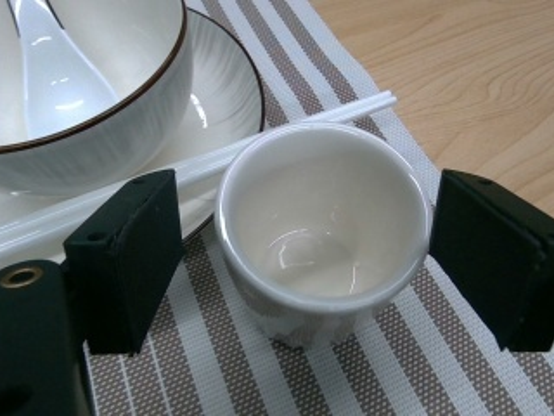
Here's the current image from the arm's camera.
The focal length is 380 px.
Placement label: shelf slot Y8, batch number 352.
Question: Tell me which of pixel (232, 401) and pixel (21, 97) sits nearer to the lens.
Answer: pixel (232, 401)

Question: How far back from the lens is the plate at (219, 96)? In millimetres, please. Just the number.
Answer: 210

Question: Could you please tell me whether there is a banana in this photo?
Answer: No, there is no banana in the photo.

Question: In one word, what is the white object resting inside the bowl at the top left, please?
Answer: Spoon

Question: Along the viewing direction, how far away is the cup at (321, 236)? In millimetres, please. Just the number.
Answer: 151

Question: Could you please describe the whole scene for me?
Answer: A white cup sits between the dark jaws of a gripper on a striped grey and white placemat. Beside it are a bowl with a brown rim holding a white spoon, a matching plate and pale chopsticks. The placemat lies on a light wood-grain surface.

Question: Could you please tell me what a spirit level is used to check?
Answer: Whether a surface is level

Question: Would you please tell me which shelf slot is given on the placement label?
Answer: The shelf slot given is Y8.

